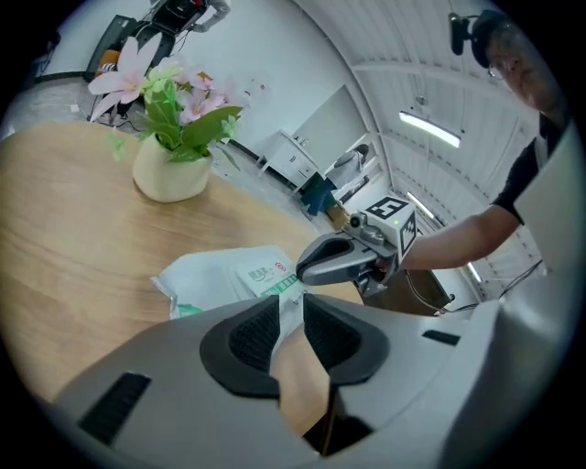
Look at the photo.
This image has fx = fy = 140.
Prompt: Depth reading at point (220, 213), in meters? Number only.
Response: 0.24

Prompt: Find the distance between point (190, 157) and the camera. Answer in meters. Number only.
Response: 0.14

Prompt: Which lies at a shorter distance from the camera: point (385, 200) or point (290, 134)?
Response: point (385, 200)

